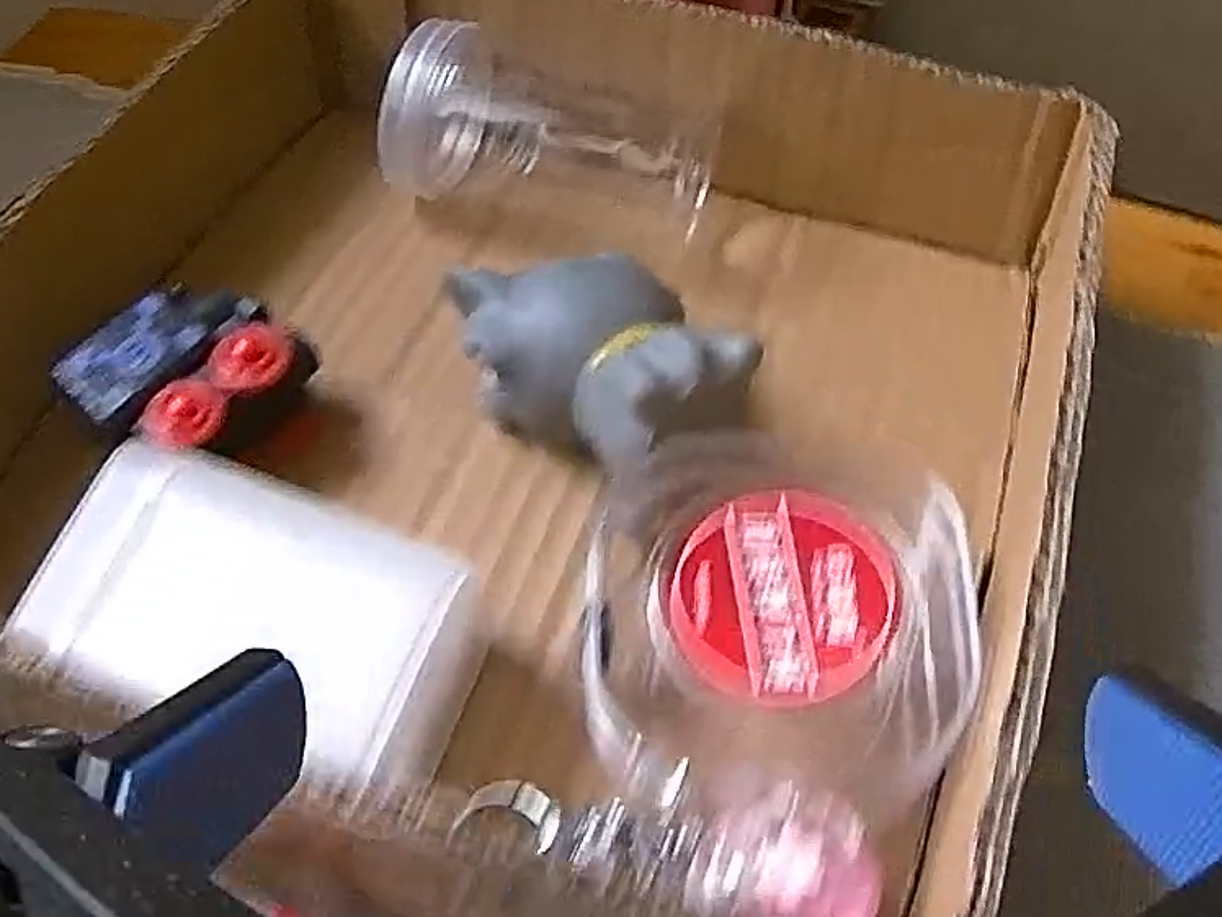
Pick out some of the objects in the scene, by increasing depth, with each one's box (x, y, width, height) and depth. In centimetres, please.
- black toy with red wheels: [52, 286, 267, 168], 26.5 cm
- gray cat figurine: [446, 253, 315, 218], 26.7 cm
- clear plastic jar: [377, 20, 342, 222], 32.9 cm

